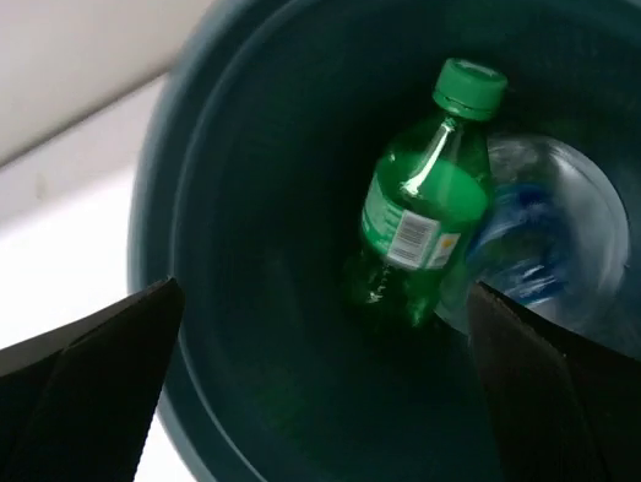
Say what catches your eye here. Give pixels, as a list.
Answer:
- green bottle (423, 199)

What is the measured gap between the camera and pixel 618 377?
75 mm

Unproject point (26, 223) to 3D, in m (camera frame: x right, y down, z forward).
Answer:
(-0.402, -0.024, 0.671)

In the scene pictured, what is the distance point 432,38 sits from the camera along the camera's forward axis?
0.188m

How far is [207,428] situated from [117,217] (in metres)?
0.436

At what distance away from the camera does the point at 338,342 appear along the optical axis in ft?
0.881

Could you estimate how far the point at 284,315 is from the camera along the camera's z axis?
254 mm

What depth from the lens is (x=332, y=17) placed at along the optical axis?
0.171 meters

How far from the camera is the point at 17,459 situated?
8.0 centimetres

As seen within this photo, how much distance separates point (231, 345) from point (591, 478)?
17.4 cm

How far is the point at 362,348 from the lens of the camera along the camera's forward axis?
0.891 ft

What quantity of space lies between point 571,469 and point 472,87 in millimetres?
167

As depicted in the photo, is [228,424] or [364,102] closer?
[228,424]

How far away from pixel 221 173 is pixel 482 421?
17.3 centimetres

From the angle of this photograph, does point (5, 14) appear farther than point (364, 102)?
Yes

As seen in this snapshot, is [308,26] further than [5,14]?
No

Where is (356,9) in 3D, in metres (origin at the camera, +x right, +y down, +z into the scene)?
(0.013, -0.082, 0.168)

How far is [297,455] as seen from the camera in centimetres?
20.5
